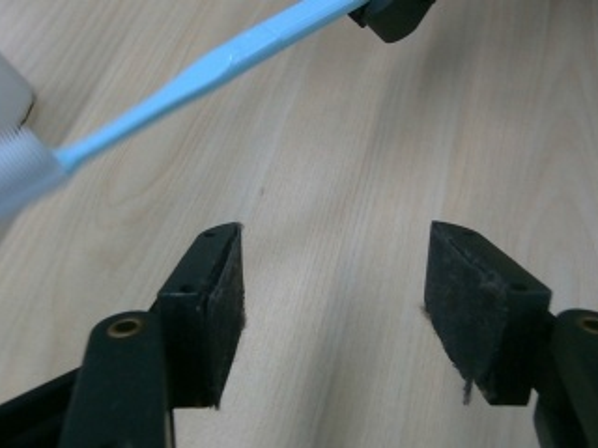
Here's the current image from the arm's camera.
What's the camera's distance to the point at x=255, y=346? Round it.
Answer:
6 in.
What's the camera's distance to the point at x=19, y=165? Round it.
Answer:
4 in.
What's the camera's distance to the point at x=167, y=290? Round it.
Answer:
3 in.
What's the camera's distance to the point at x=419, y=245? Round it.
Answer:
7 in.
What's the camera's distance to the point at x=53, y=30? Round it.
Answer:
10 in.
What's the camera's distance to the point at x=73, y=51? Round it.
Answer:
10 in.
